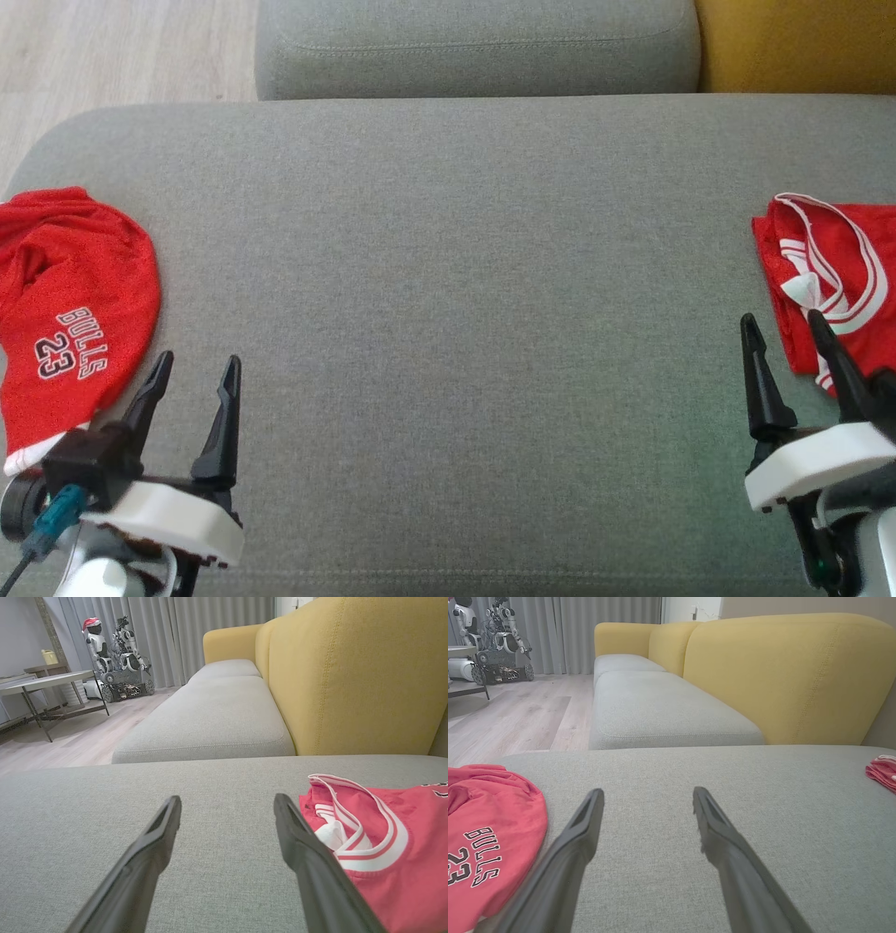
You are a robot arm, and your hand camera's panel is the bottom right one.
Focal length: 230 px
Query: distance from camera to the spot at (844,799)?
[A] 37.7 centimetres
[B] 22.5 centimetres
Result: [A]
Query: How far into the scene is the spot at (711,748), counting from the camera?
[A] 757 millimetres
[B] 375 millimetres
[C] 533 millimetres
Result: [C]
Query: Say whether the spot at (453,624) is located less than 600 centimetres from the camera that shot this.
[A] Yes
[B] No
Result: [A]
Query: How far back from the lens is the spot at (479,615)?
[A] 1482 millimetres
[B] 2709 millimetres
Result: [B]
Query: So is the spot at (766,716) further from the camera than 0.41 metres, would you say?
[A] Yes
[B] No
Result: [A]
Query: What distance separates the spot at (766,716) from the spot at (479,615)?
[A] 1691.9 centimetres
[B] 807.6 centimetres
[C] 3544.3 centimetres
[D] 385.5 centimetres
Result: [D]
